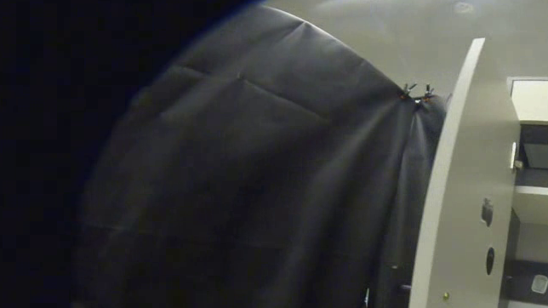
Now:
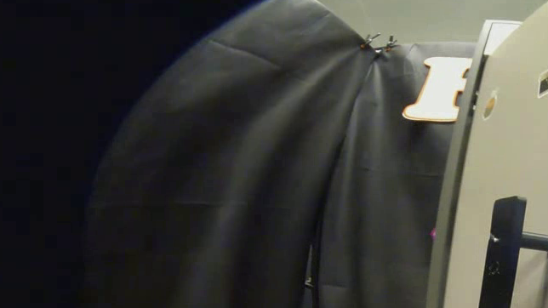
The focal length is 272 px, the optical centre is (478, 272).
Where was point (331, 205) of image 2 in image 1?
[386, 252]
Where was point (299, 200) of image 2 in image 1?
[356, 247]
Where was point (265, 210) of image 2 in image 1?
[325, 256]
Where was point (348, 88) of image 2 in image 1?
[395, 141]
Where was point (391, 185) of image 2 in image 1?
hidden
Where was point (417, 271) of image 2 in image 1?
out of view
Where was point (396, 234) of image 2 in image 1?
hidden
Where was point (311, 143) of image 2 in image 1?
[365, 197]
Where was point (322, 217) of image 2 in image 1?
[378, 262]
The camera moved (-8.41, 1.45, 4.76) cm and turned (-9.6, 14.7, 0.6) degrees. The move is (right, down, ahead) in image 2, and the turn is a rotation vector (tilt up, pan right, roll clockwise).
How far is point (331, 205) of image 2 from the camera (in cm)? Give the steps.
Match in image 1: (386, 252)
Lens distortion: too large to triangulate
Depth ≈ 67.9 cm
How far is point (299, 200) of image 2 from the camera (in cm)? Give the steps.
Match in image 1: (356, 247)
Lens distortion: too large to triangulate
Depth ≈ 55.0 cm
